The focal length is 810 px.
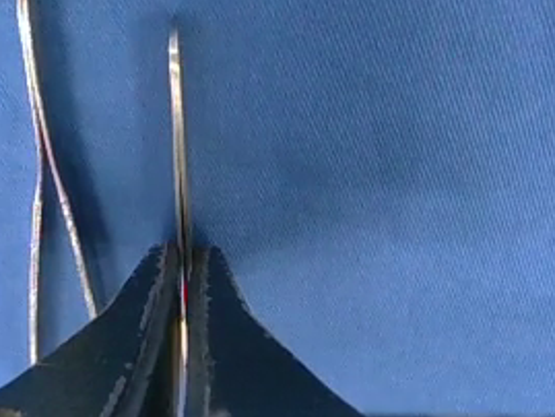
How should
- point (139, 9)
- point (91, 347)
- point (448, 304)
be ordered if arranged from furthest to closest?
1. point (448, 304)
2. point (139, 9)
3. point (91, 347)

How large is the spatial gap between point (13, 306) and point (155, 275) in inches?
1.96

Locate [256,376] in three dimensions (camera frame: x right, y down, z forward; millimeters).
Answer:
(-2, 18, 87)

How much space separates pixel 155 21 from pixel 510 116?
0.06 metres

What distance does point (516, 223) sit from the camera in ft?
0.49

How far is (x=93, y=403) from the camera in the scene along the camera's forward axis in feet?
0.26

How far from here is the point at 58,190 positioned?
139 millimetres

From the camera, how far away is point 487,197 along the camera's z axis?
146mm

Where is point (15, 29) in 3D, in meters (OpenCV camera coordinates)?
(-0.040, -0.028, 0.121)

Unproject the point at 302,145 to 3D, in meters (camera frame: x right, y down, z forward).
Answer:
(0.004, -0.011, 0.138)

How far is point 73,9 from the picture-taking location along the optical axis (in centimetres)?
12.0

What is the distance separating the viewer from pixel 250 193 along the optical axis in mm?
144

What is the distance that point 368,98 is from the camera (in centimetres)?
13.2

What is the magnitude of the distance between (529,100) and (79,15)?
7.3 cm

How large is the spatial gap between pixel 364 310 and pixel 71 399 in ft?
0.30

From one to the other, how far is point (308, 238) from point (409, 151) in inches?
1.00

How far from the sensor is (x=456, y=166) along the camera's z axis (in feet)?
0.46

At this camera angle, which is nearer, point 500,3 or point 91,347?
point 91,347

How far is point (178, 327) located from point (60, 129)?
48 mm

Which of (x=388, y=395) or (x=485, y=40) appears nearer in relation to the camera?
(x=485, y=40)

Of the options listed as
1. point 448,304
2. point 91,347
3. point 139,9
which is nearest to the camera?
point 91,347

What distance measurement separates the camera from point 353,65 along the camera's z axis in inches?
5.05

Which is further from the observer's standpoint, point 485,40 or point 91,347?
point 485,40
